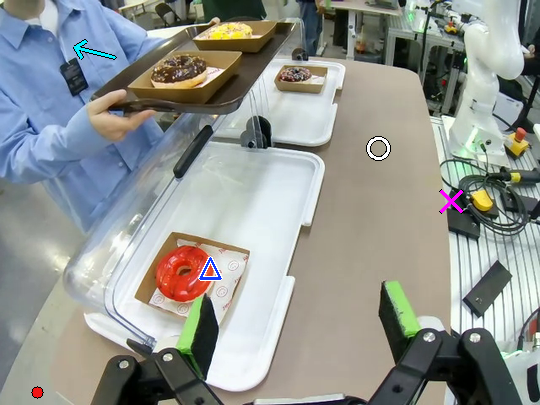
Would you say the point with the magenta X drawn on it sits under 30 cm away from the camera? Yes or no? No
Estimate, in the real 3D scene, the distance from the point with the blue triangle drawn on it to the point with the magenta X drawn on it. That's roughly 63.1 cm.
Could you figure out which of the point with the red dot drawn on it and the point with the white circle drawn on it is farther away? That's the point with the red dot drawn on it.
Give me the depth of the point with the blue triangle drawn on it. Maybe 44.4 cm.
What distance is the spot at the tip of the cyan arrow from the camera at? Depth: 47.4 cm.
